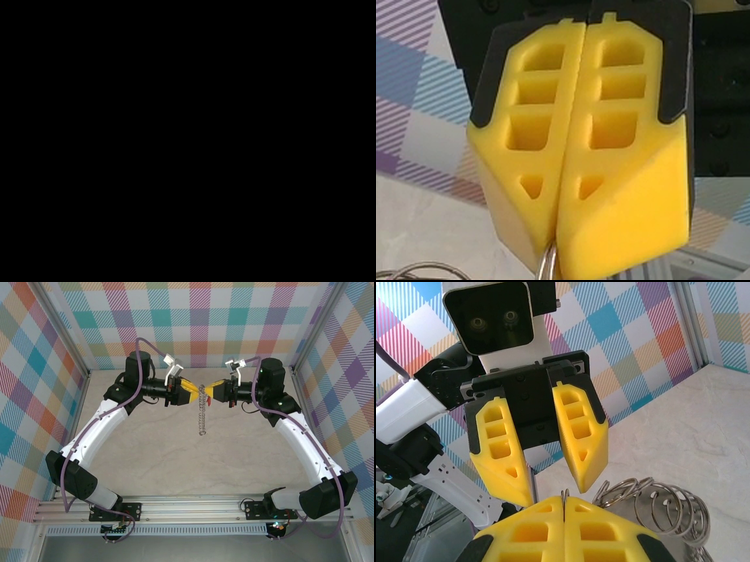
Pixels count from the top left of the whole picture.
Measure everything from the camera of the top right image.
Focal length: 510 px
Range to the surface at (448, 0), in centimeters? About 16.0 centimeters.
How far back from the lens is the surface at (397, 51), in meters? 0.694 meters or so.
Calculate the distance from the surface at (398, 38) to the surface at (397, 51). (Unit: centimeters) roughly 1.8 centimeters
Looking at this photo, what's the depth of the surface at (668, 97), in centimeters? It's about 11.2 centimeters away.
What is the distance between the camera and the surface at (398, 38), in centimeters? That's 68.6 centimeters.
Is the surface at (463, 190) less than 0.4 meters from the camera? No.
